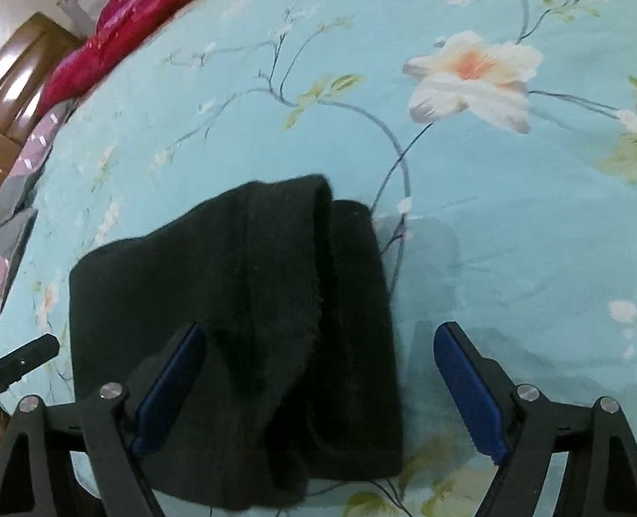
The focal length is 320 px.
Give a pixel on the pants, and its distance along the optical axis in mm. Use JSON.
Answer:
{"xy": [269, 311], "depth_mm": 118}

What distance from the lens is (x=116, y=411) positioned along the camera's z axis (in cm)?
6.3

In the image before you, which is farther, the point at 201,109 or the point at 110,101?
the point at 110,101

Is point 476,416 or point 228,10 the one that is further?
point 228,10

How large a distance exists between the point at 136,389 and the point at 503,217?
15.7cm

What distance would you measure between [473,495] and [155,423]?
13.1cm

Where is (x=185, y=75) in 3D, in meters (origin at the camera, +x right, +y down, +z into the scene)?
(-0.193, -0.261, 0.386)

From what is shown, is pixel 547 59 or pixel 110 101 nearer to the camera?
pixel 547 59

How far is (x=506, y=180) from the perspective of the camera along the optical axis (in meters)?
0.137

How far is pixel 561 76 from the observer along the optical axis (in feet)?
0.443

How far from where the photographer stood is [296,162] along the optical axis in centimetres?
21.0

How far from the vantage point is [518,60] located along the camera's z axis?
0.154m

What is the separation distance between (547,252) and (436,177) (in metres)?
0.069

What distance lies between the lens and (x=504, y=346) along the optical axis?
115 mm

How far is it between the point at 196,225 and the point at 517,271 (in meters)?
0.143

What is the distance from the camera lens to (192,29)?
49.2 centimetres

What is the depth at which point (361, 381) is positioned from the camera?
116 mm

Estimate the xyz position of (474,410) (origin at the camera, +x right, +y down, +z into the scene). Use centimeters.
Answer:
(4.4, 4.4, 7.8)
